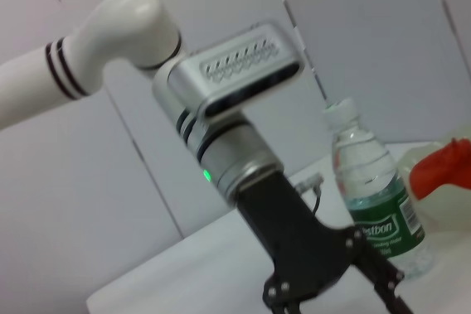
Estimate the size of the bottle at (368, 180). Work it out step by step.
Actual size ≈ 18.0 cm
Endpoints: (335, 103), (411, 277)
Apparent size = √((411 − 335)² + (277 − 103)²) = 190 px
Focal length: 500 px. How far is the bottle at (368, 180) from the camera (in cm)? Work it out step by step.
Distance = focal length × actual size ÷ apparent size = 500 × 18.0 ÷ 190 = 47.4 cm
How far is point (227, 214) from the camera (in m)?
1.02
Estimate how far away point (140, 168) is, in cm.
97.1
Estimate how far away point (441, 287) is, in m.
0.45
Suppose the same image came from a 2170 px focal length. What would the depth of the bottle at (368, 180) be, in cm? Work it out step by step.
Distance = focal length × actual size ÷ apparent size = 2170 × 18.0 ÷ 190 = 205.6 cm
